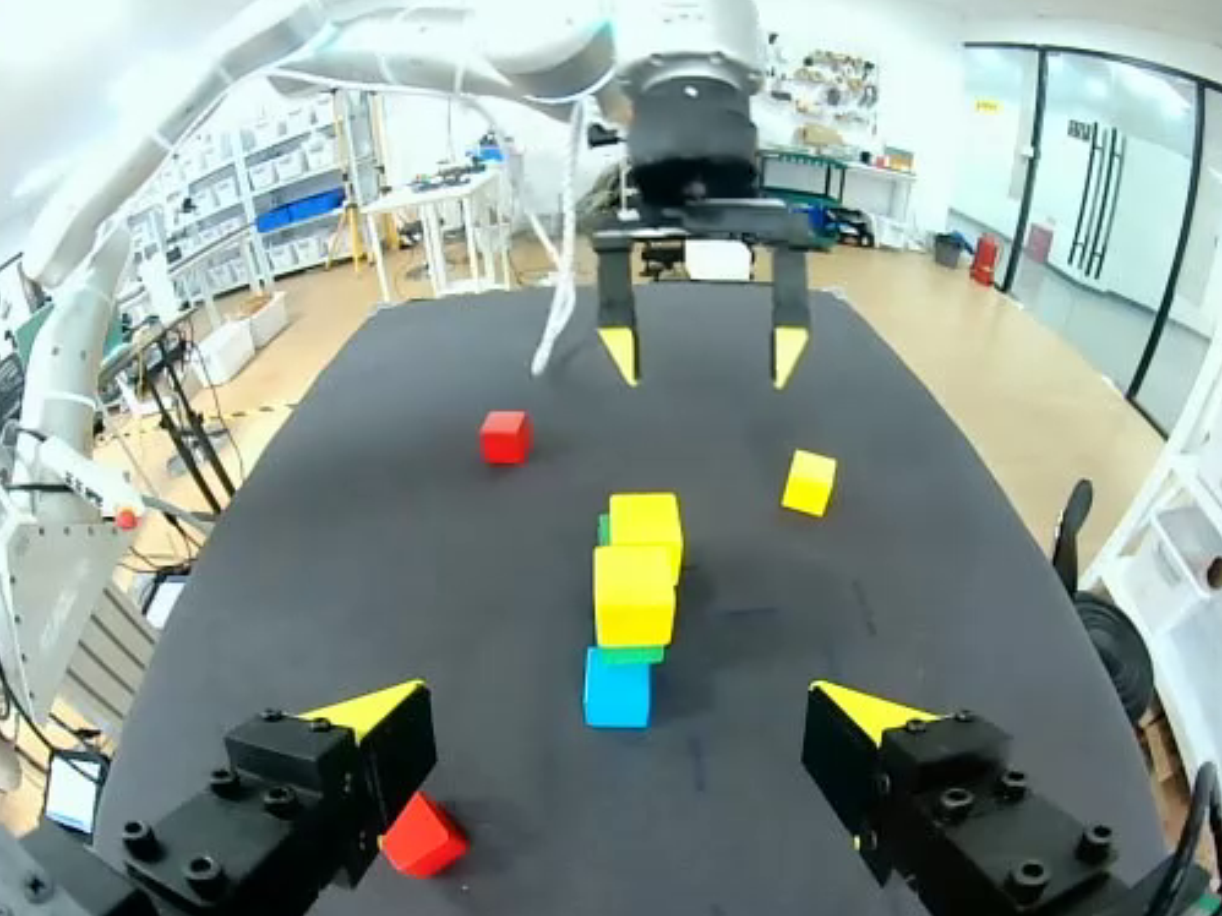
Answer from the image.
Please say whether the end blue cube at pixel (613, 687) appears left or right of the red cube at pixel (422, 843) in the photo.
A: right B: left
A
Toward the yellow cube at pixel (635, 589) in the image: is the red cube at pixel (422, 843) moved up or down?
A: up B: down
A
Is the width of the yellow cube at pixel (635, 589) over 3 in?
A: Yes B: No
B
